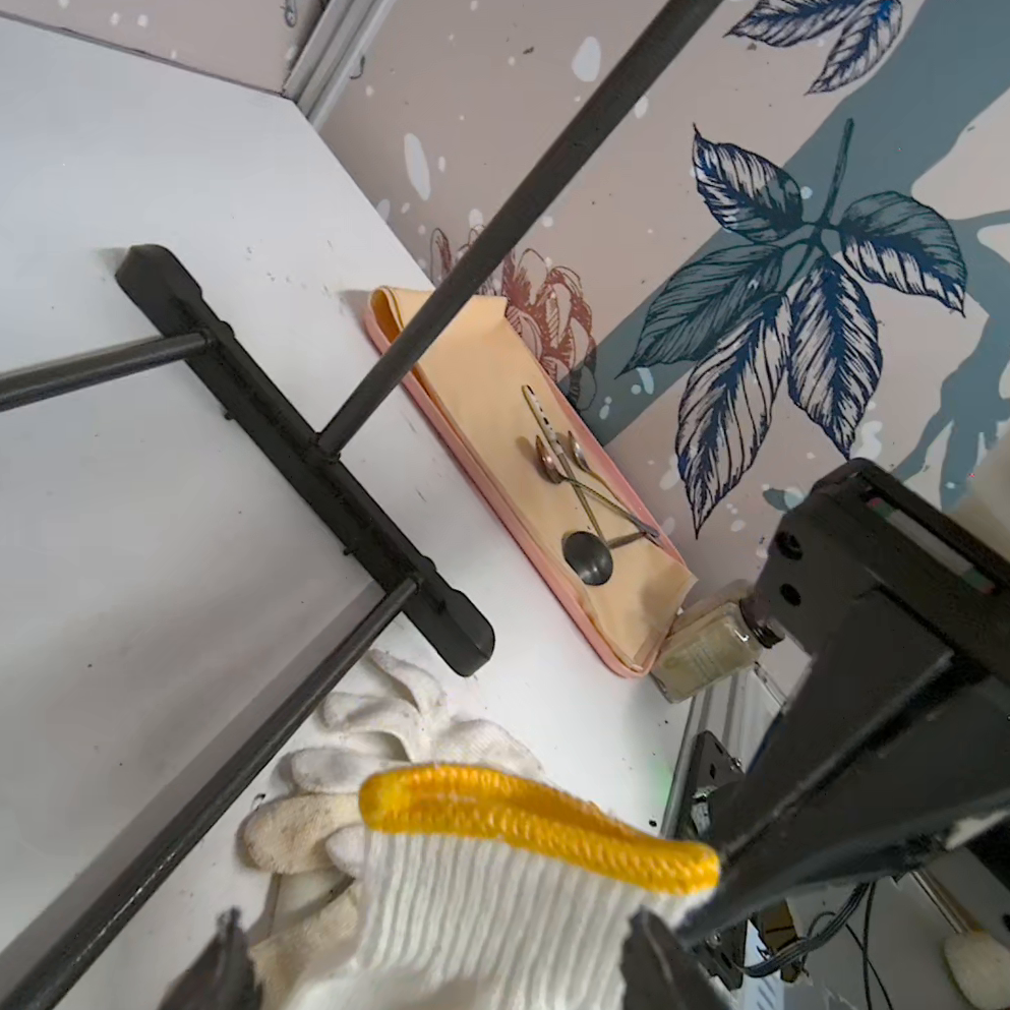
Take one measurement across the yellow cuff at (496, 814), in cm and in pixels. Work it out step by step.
Actual size ≈ 7.4 cm
Edge pixels: (362, 784), (719, 864)
Apparent size = sqrt((719 - 362)^2 + (864 - 784)^2) = 366 px
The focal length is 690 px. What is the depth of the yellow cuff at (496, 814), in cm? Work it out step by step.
Distance from the camera = focal length * actual size / apparent size = 690 * 7.4 / 366 = 14.0 cm
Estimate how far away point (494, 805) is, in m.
0.141
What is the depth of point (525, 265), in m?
0.758
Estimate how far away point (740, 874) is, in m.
0.141
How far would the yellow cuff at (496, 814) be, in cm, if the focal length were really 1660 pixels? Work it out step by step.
Distance from the camera = focal length * actual size / apparent size = 1660 * 7.4 / 366 = 33.6 cm
